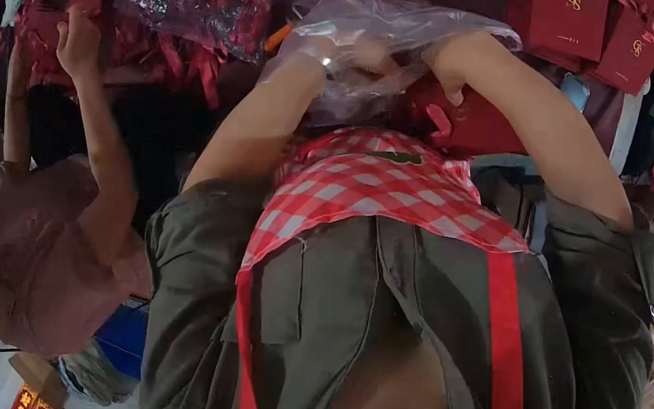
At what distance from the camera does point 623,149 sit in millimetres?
420

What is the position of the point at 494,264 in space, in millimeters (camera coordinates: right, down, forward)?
(100, 37, 157)

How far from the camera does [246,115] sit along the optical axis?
0.268m

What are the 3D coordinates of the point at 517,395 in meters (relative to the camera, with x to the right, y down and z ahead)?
(0.098, 0.107, 0.112)

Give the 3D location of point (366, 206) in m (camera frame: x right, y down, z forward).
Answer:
(0.022, 0.001, 0.167)

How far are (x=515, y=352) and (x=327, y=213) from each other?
0.445 feet

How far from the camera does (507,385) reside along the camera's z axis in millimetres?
117

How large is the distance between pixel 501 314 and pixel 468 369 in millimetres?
38

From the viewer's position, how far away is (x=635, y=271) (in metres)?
0.120

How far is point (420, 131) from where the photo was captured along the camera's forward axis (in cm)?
42.6

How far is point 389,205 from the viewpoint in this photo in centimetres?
17.1

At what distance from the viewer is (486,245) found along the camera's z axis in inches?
6.32

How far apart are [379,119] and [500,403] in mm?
387

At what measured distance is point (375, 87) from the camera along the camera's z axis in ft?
1.100

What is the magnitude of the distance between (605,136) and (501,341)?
0.598 m

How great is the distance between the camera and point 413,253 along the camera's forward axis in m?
0.176
